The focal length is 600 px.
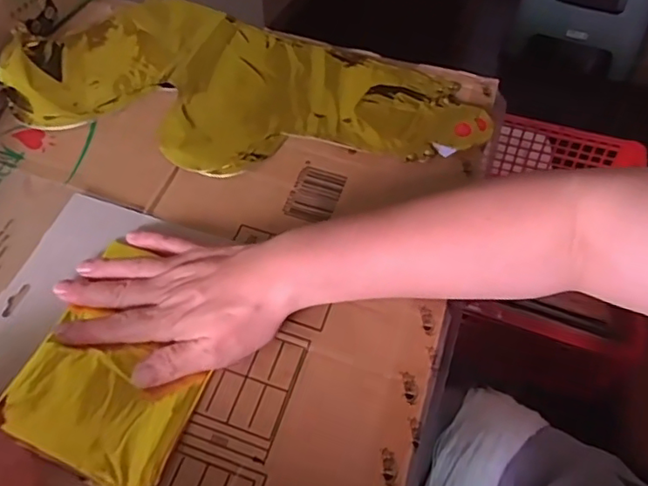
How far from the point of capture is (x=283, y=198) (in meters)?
0.499

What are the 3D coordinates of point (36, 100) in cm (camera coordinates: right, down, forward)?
(-27.2, -13.5, 55.4)

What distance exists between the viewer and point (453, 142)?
536mm

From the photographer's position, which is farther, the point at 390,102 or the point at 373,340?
the point at 390,102

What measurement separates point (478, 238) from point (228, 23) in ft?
1.295

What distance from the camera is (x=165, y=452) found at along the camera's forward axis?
1.272 ft

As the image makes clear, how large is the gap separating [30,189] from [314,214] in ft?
0.777

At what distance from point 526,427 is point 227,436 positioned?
13.76 inches

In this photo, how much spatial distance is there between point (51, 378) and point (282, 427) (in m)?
0.153

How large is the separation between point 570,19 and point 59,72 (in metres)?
1.763

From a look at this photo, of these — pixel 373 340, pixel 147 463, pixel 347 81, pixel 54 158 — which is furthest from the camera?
pixel 347 81

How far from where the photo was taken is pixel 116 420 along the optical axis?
1.290 feet

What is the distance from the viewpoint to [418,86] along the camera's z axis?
1.885ft

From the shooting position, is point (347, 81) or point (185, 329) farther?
point (347, 81)

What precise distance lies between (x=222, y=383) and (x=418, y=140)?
27.2cm

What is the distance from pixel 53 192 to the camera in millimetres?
492

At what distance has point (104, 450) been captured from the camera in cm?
38.2

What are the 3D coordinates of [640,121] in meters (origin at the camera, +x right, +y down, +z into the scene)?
(1.151, -0.442, 2.120)

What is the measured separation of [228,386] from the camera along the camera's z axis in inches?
16.29

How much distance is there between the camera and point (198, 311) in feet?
1.315

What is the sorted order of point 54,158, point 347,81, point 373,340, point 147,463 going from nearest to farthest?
1. point 147,463
2. point 373,340
3. point 54,158
4. point 347,81

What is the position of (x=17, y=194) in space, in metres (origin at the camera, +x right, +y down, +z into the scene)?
(-0.254, -0.042, 0.496)

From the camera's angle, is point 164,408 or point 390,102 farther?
point 390,102
